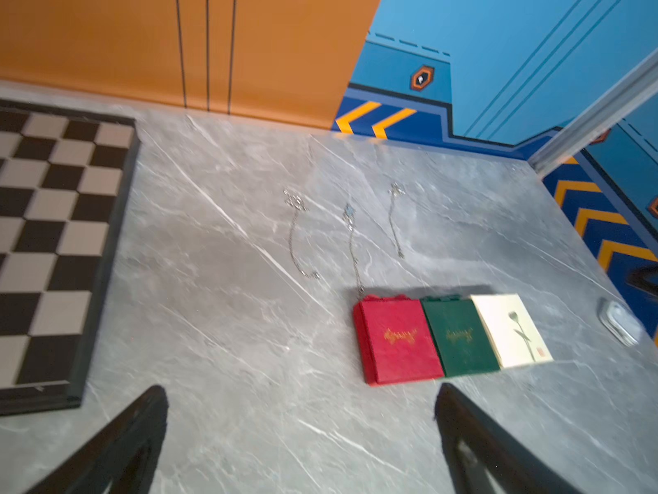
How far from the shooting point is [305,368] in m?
0.311

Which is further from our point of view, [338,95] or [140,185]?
[338,95]

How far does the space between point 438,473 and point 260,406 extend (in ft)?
0.664

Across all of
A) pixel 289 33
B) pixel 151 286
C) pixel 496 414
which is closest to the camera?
pixel 151 286

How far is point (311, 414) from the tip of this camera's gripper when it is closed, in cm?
22.7

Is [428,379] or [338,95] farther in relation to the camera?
[338,95]

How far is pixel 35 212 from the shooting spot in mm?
247

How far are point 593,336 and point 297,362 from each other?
0.506m

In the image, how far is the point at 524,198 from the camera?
0.651 metres

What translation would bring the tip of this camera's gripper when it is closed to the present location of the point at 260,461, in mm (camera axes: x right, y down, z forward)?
(-56, 138, 161)

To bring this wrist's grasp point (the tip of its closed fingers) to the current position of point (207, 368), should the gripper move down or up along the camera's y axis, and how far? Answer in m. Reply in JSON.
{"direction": "down", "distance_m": 0.068}

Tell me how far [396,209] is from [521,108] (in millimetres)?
404

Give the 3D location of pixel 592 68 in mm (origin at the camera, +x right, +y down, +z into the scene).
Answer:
(520, -333, 598)

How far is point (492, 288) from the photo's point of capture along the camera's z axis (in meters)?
0.479

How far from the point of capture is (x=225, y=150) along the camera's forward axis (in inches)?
16.55

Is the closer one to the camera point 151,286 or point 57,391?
point 57,391

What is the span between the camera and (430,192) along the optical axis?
549 mm

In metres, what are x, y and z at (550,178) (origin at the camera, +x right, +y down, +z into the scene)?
(0.570, -0.168, 0.775)

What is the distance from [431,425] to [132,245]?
0.397m

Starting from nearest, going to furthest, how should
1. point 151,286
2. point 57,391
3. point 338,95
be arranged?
point 57,391, point 151,286, point 338,95

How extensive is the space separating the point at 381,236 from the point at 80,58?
1.676 ft

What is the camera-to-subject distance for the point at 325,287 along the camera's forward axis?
0.368 meters

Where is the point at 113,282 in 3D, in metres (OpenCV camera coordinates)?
(-0.233, 0.036, 0.278)

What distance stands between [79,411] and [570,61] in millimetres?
894

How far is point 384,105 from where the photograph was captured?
553 millimetres

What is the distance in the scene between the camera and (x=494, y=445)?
0.246ft

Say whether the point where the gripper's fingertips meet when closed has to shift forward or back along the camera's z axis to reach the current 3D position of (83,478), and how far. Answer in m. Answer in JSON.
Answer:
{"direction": "back", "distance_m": 0.041}
